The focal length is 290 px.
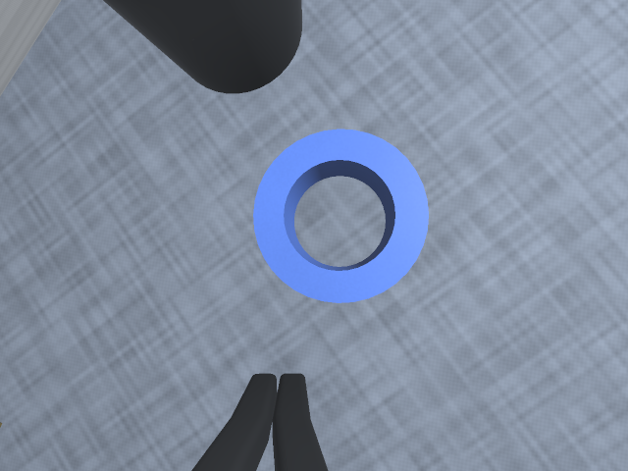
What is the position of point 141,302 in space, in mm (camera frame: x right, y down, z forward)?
(-64, 25, 109)

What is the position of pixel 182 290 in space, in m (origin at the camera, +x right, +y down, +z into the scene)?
(-0.048, 0.020, 0.108)

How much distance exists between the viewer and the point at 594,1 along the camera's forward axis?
99mm

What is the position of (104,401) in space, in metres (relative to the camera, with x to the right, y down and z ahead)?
(-0.077, 0.061, 0.108)

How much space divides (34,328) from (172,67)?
0.113 meters

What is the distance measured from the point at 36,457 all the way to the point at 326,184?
0.486 feet

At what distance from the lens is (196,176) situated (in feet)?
0.358

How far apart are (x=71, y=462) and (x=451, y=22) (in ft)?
0.690

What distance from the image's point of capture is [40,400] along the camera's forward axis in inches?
4.36

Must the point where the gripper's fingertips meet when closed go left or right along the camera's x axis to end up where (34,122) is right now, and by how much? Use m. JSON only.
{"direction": "left", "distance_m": 0.099}

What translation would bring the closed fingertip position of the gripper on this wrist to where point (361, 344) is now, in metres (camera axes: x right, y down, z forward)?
(0.028, -0.014, 0.002)

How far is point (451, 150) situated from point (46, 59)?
160 millimetres

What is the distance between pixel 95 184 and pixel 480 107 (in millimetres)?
143

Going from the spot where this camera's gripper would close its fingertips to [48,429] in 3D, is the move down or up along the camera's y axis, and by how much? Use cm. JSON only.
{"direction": "down", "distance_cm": 2.1}

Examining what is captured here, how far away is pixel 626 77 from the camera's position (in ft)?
0.317

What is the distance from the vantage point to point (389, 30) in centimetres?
10.5

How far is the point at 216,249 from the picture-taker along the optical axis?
107 millimetres

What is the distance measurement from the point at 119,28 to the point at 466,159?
140mm

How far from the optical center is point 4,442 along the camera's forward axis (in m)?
0.111

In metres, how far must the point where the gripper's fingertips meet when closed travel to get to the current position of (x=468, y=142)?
0.105

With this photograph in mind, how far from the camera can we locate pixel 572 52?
0.323ft

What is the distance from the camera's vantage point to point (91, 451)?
108 millimetres
